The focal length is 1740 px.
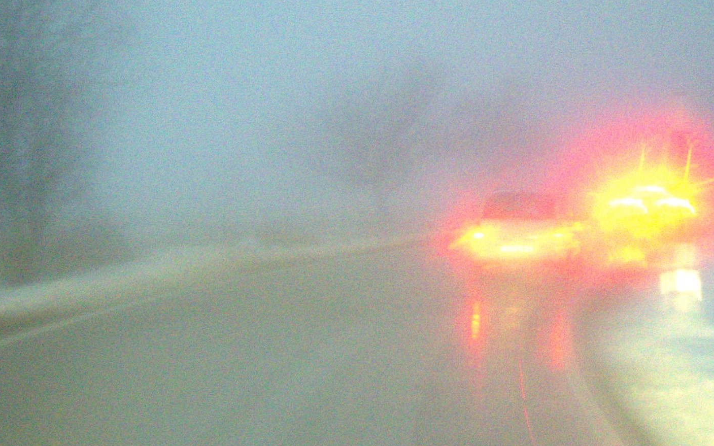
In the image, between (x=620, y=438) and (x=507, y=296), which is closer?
(x=620, y=438)

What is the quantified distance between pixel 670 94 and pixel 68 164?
13915 millimetres

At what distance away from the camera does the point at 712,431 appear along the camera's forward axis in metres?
10.5

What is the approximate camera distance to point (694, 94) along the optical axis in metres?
15.4

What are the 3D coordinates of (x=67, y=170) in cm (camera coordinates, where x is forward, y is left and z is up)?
(2732, 455, 82)

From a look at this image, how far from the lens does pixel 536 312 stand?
87.1 ft

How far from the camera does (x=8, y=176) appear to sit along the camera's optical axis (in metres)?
27.4

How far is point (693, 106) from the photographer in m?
15.3

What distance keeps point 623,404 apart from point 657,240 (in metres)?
3.43

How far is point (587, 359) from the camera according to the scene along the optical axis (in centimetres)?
1514

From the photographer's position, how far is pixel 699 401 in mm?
11656

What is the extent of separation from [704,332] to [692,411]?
3871 millimetres

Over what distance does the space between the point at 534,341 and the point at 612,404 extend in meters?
14.4

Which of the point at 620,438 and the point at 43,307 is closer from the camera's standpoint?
the point at 620,438

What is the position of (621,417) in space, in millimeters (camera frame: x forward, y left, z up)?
(11534, -1754, -1281)

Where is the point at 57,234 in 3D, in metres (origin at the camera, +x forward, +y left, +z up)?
(27.39, 4.72, -0.18)

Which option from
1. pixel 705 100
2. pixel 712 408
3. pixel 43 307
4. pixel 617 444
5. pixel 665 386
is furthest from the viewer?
pixel 43 307

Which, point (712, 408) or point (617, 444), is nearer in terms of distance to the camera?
point (617, 444)

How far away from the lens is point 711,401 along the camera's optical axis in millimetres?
11212

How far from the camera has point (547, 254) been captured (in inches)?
1043

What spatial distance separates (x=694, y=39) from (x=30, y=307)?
7720 millimetres

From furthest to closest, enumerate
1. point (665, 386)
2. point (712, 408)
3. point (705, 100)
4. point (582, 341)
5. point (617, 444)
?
point (582, 341) > point (705, 100) > point (665, 386) > point (712, 408) > point (617, 444)

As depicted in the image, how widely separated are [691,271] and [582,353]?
1.25m
